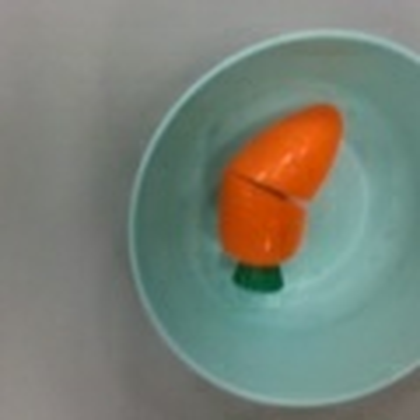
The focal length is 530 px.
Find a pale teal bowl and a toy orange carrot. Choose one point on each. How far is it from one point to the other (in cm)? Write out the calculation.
Pale teal bowl: at (344, 327), depth ~ 22.2 cm
Toy orange carrot: at (260, 222), depth ~ 19.6 cm
Offset in the image plane ~ 5.7 cm
Depth offset = 22.2 - 19.6 = 2.6 cm
Distance = sqrt(offset in the image plane**2 + depth offset**2) = sqrt(5.7**2 + 2.6**2) = 6.3 cm
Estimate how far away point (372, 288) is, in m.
0.228
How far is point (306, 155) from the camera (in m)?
0.193
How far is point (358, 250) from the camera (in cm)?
23.3
